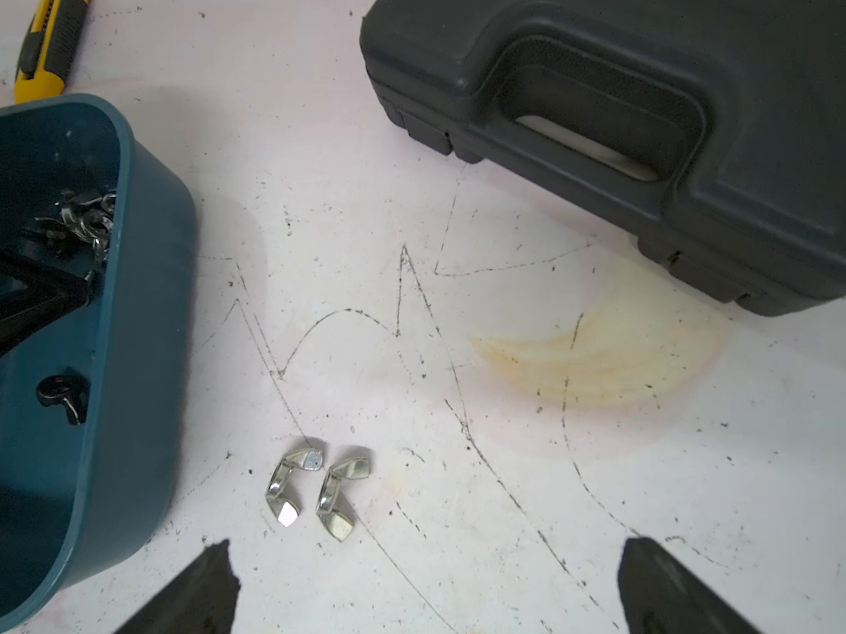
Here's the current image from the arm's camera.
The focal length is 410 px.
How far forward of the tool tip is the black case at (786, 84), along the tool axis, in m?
0.110 metres
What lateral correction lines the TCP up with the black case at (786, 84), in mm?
130 millimetres right
